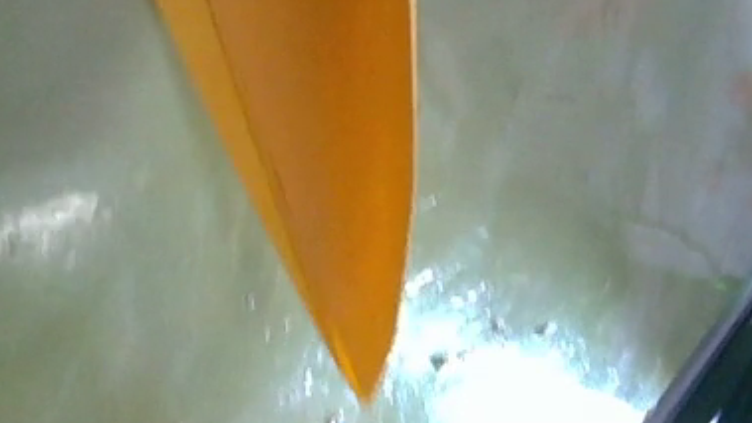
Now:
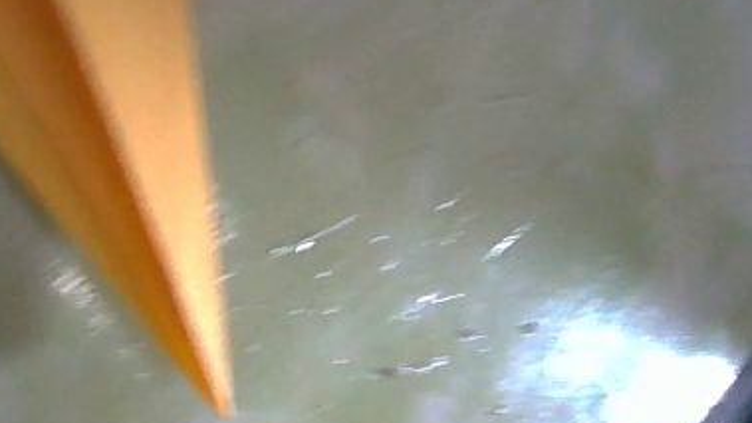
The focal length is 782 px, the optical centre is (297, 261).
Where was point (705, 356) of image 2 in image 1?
[647, 377]
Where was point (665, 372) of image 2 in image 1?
[619, 389]
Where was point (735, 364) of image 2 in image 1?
[660, 391]
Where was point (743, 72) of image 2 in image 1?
[712, 116]
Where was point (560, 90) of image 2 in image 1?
[599, 102]
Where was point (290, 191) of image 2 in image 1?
hidden
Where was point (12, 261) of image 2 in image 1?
[164, 183]
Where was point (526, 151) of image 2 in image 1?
[568, 156]
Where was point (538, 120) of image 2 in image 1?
[581, 127]
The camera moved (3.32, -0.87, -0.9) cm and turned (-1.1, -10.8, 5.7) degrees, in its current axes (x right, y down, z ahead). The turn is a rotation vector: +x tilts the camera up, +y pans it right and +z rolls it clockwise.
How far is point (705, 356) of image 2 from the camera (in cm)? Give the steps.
Match in image 1: (647, 377)
Lens distortion: small
With the camera's turn undone = (647, 377) rotated by (1.1, 10.8, -5.7) degrees = (852, 327)
Disparity in x = 852 - 705 = 147 px
Pixels from centre = 852 - 297 = 555 px
Depth = (focal length * move right - pixels from centre * move ahead) / disparity = (782 * 3.32 - 555 * (-0.9)) / 147 = (2596.24 - (-499.5)) / 147 = 3095.74 / 147 = 21.1 cm
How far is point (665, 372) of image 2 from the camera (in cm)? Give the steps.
Match in image 1: (619, 389)
Lens distortion: small
With the camera's turn undone = (619, 389) rotated by (1.1, 10.8, -5.7) degrees = (819, 343)
Disparity in x = 819 - 665 = 154 px
Pixels from centre = 819 - 297 = 522 px
Depth = (focal length * move right - pixels from centre * move ahead) / disparity = (782 * 3.32 - 522 * (-0.9)) / 154 = (2596.24 - (-469.8)) / 154 = 3066.04 / 154 = 19.9 cm
